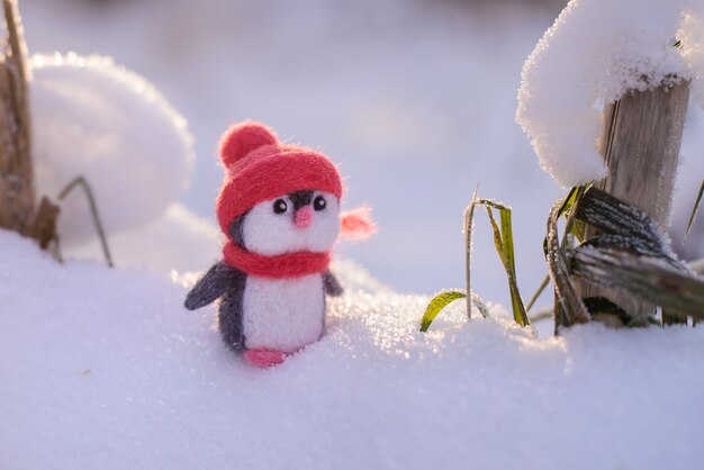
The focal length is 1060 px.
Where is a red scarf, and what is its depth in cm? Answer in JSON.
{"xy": [276, 262], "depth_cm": 35.7}
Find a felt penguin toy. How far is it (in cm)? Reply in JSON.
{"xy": [276, 245], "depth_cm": 35.4}
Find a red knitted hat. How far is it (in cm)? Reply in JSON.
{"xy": [267, 170], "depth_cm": 35.2}
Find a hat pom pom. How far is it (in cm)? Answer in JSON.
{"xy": [244, 141], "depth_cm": 38.0}
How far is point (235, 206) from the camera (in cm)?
35.4
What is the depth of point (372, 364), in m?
0.333
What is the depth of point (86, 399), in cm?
36.2
